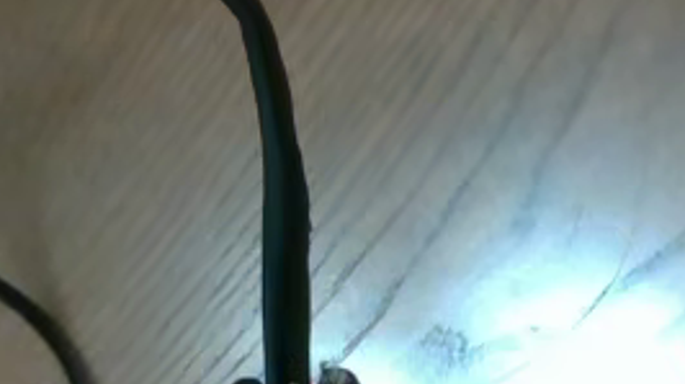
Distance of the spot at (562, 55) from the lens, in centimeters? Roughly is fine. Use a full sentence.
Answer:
The spot at (562, 55) lies at roughly 26 centimeters from the camera.
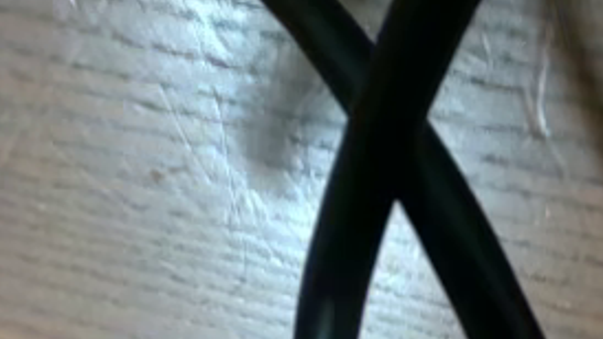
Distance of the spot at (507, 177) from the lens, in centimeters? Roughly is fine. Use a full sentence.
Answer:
The spot at (507, 177) lies at roughly 10 centimeters from the camera.
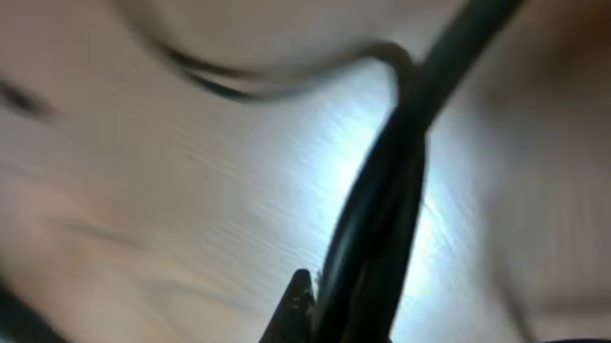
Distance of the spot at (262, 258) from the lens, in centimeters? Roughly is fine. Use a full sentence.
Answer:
The spot at (262, 258) lies at roughly 20 centimeters from the camera.
